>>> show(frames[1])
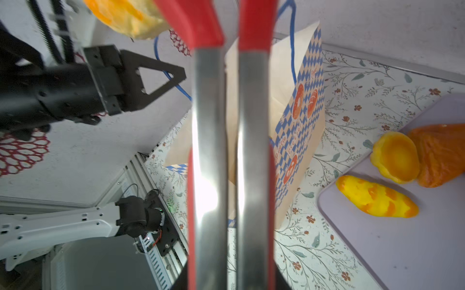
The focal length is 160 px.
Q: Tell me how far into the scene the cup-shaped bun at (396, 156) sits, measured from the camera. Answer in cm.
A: 31.3 centimeters.
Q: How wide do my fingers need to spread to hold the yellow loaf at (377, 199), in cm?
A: 5.8 centimeters.
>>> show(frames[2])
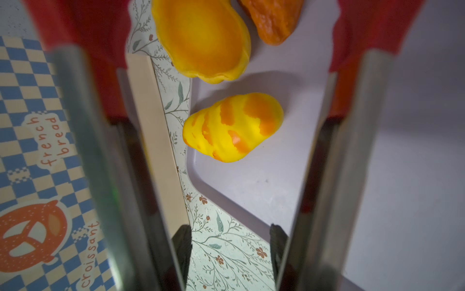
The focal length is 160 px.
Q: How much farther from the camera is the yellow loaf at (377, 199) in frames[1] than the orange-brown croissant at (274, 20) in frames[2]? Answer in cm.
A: 18.7 centimeters.
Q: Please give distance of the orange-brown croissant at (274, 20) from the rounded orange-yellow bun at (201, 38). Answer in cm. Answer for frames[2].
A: 5.8 centimeters.
